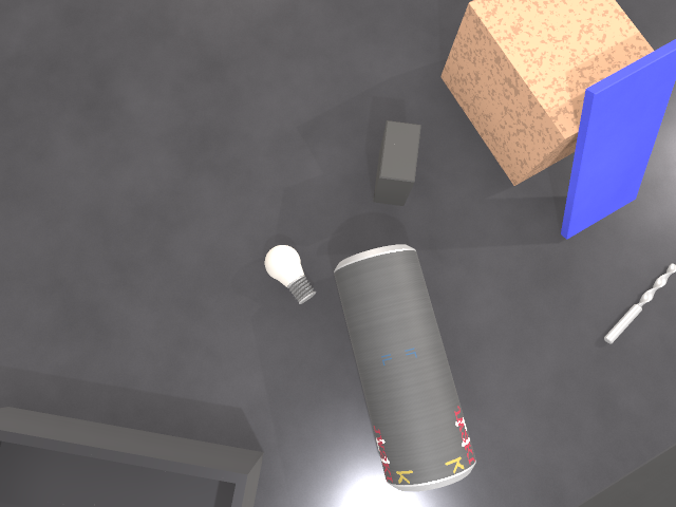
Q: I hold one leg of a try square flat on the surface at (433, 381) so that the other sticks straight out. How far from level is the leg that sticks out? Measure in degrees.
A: 64°
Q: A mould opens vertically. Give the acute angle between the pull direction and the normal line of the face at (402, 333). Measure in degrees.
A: 4°
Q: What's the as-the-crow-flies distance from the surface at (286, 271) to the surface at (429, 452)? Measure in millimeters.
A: 135 mm
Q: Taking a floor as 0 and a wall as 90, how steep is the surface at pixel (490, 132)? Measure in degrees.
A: 90°
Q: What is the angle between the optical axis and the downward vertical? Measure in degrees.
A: 11°
